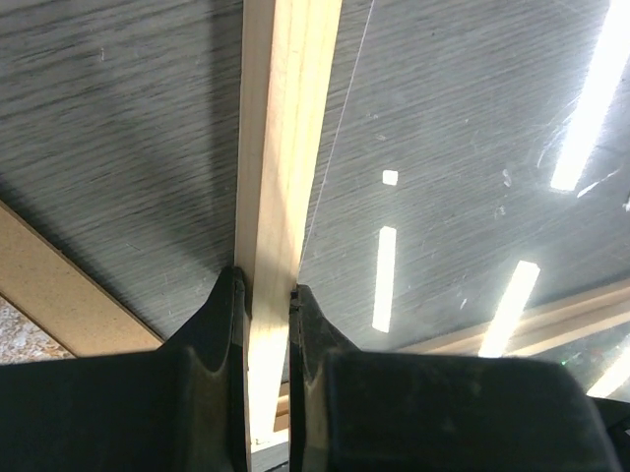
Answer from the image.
point-to-point distance the brown board seen at column 14, row 256–point column 346, row 331 (cm): 14.8
depth reading for the brown board seen at column 14, row 256 (cm): 10.6
distance to point column 250, row 363 minus distance to point column 180, row 179 (cm): 3.7
camera depth of point column 374, row 123 (cm): 13.8
